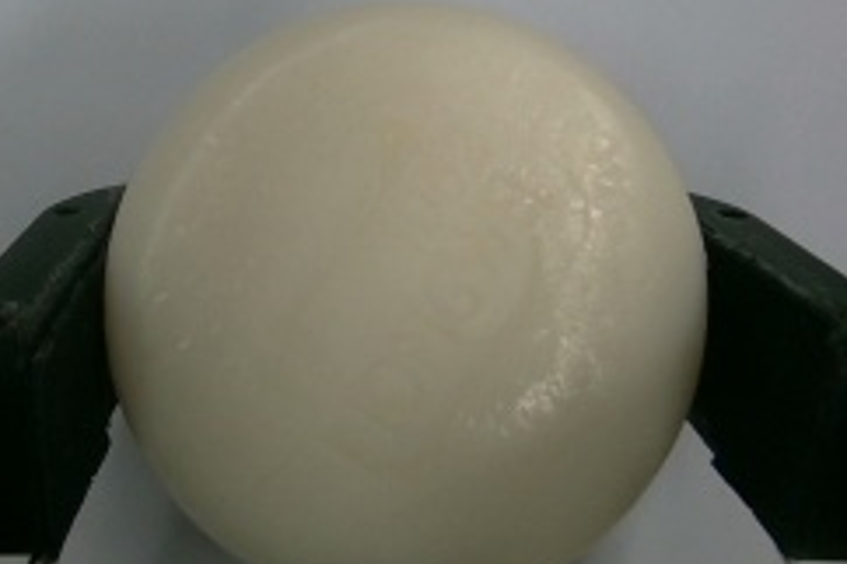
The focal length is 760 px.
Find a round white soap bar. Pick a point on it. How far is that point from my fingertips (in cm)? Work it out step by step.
Where the fingertips would meet: at (387, 240), depth ≈ 11.4 cm
Round white soap bar: at (407, 267), depth ≈ 7.3 cm
Ahead = object depth − fingertip depth = 7.3 − 11.4 = -4.1 cm
Right of the fingertips ≈ -0.1 cm
Down from the fingertips ≈ 0.0 cm
Distance = √(ahead² + right² + down²) = √((-4.1)² + (-0.1)² + 0.0²) = 4.1 cm
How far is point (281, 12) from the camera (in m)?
0.126
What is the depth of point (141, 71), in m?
0.125
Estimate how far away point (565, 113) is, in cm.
7.8
